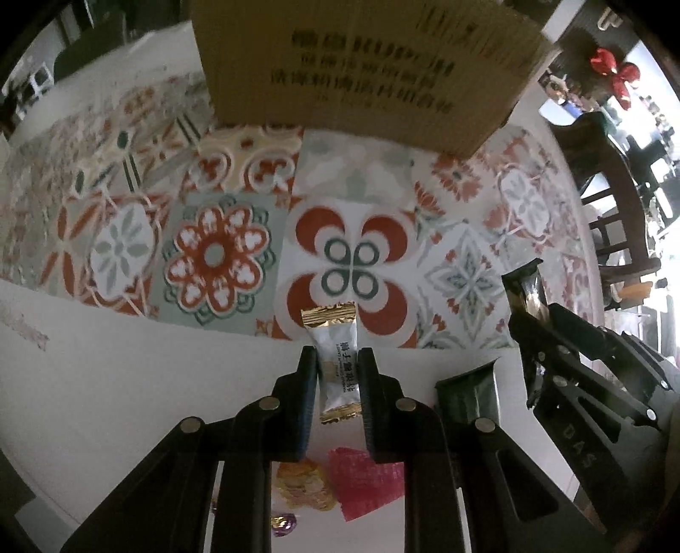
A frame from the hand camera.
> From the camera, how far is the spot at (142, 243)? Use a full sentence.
From where the picture was taken, the spot at (142, 243) is about 15.3 cm away.
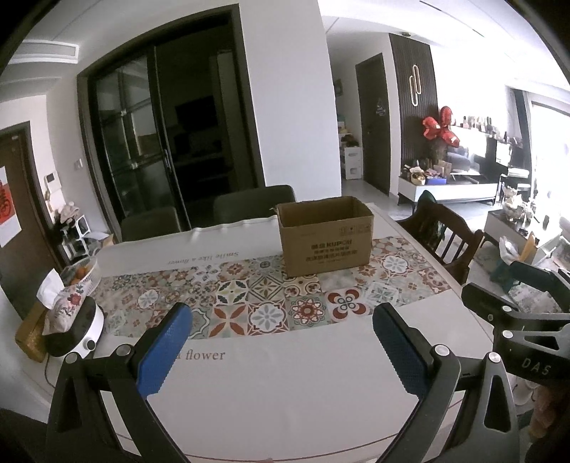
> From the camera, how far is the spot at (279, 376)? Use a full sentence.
From where the picture was taken, the spot at (279, 376) is about 33.8 cm away.
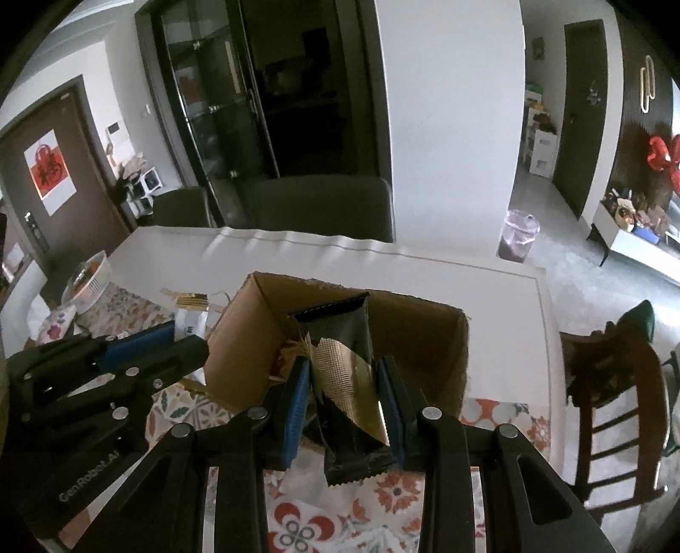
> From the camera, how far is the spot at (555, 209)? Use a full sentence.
From where the picture was taken, the spot at (555, 209) is about 181.9 cm away.
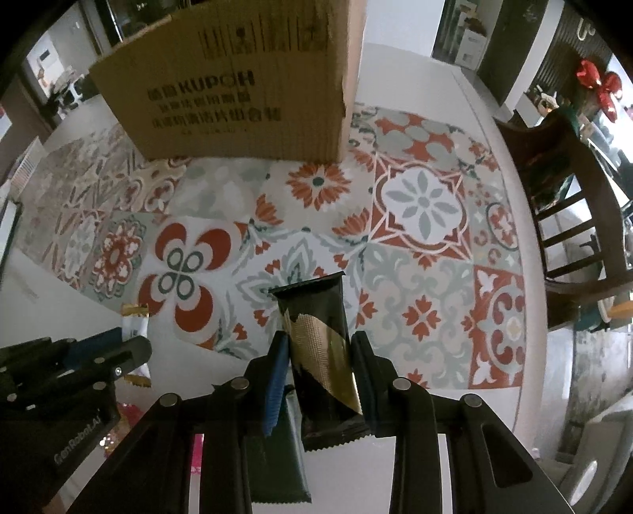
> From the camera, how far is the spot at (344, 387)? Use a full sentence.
From where the picture was taken, the spot at (344, 387) is about 10.4 cm away.
